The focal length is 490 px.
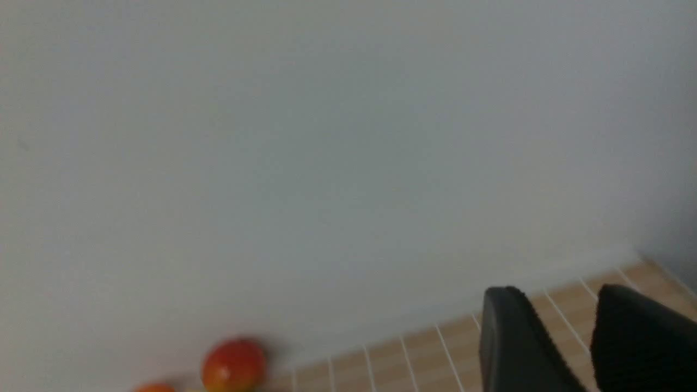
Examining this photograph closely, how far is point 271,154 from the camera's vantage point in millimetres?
506

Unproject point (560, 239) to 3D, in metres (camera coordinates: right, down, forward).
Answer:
(0.253, 0.044, 0.624)

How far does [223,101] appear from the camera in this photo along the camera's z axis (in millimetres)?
470

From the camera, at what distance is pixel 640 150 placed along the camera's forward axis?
57.0 centimetres

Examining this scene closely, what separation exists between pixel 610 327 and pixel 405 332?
22.95 inches

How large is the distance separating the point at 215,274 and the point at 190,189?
0.383 ft

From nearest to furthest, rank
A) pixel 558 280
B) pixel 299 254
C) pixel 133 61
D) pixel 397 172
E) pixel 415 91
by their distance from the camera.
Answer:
pixel 133 61 → pixel 415 91 → pixel 397 172 → pixel 299 254 → pixel 558 280

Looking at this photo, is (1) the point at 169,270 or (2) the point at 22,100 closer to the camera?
(2) the point at 22,100

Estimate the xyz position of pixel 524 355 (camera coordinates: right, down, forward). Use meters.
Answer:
(0.029, 0.026, 0.086)

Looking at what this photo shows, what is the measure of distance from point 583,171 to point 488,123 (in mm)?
140

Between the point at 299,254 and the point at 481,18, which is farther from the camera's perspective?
the point at 299,254

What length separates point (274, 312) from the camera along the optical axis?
624 mm

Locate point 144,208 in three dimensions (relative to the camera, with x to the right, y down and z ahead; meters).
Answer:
(-0.226, 0.003, 0.522)

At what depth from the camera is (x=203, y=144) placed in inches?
19.30

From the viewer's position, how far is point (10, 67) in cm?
43.3

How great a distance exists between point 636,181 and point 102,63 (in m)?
0.587

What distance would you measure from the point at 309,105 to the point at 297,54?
5.0 cm

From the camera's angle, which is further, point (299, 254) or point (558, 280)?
point (558, 280)

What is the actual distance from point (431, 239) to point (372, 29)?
25.9 cm

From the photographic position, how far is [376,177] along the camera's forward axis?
0.538m

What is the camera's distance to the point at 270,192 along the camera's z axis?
0.530 m

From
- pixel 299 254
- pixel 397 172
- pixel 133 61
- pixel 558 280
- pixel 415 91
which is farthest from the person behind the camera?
pixel 558 280

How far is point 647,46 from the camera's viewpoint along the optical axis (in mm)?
503
